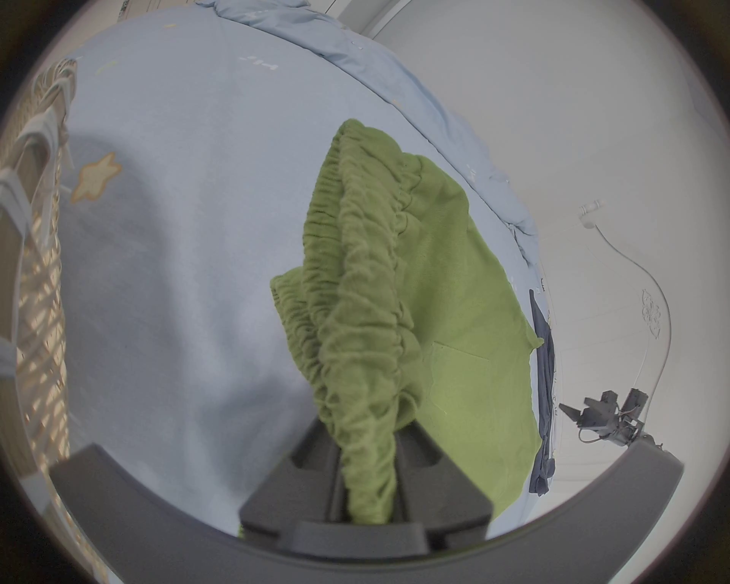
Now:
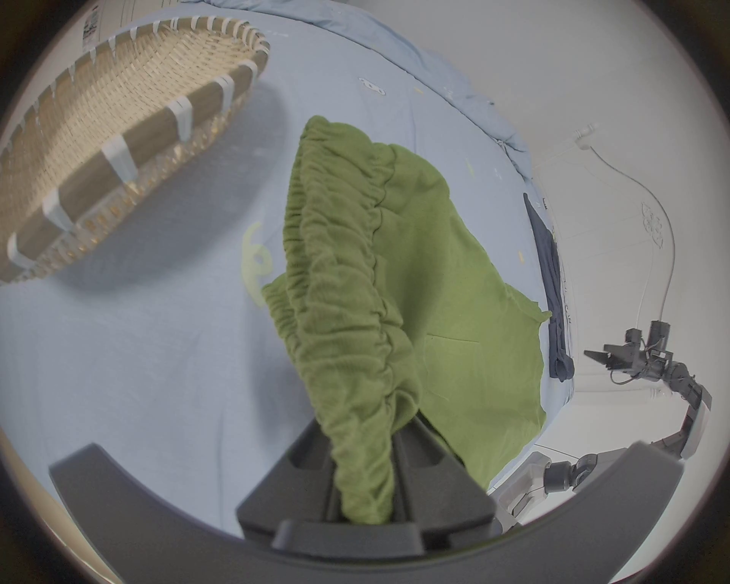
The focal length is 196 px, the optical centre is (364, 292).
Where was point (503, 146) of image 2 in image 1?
[513, 230]
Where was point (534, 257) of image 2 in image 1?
[534, 375]
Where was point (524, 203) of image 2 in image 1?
[530, 303]
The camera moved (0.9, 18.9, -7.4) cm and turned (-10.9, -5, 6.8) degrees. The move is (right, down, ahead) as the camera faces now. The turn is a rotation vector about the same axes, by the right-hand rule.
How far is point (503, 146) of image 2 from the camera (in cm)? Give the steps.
In image 1: (513, 230)
Lens distortion: too large to triangulate
Depth by eye ≈ 59.1 cm
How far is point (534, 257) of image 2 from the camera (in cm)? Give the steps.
In image 1: (534, 375)
Lens distortion: too large to triangulate
Depth by eye ≈ 44.8 cm
